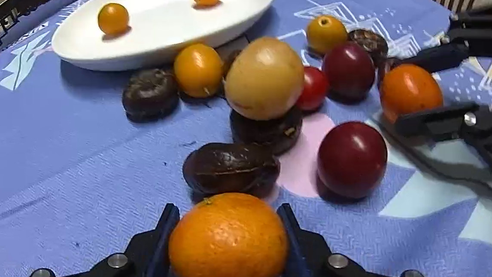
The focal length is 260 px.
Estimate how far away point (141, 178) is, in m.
0.15
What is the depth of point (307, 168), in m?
0.14
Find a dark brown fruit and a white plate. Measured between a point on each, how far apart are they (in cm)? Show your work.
Dark brown fruit: pixel (217, 168), depth ~ 11.1 cm
White plate: pixel (167, 20), depth ~ 26.9 cm
Offset across the image ~ 16.3 cm
Depth offset = 26.9 - 11.1 = 15.8 cm
Straight-line distance = sqrt(offset across the image**2 + depth offset**2) = sqrt(16.3**2 + 15.8**2) = 22.7 cm
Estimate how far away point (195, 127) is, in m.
0.17
